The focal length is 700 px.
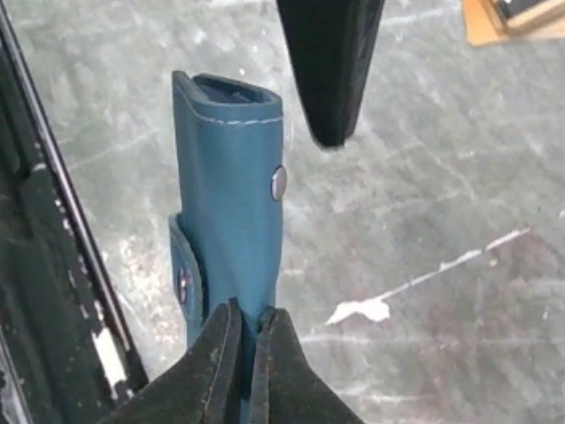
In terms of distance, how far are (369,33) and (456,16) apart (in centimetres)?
25.8

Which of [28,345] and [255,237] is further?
[28,345]

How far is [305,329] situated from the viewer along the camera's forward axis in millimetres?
371

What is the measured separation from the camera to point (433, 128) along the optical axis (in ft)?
1.24

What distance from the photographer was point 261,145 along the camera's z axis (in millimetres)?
131

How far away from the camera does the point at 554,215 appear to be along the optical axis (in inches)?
14.19

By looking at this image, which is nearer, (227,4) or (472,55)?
(472,55)

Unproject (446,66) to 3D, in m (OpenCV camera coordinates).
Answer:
(0.090, -0.079, 0.384)

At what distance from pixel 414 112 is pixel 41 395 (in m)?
0.26

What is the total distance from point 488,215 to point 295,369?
0.28 metres

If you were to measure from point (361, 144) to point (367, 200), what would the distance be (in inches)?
1.25

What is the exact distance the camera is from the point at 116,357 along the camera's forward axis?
1.263 ft

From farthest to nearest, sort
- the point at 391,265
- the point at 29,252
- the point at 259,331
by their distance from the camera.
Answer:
the point at 29,252 > the point at 391,265 > the point at 259,331

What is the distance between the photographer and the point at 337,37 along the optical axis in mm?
152

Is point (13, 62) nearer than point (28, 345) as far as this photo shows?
No

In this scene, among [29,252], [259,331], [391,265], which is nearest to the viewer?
[259,331]

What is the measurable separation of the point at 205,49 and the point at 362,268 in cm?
15.7

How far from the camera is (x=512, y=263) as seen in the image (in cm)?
35.9

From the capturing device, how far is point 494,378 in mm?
351

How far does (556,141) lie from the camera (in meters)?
0.37

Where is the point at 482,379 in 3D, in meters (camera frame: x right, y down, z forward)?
(0.101, 0.085, 0.351)

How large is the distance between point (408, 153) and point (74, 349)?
0.701ft

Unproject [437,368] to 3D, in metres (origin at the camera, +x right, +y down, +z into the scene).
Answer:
(0.079, 0.080, 0.356)
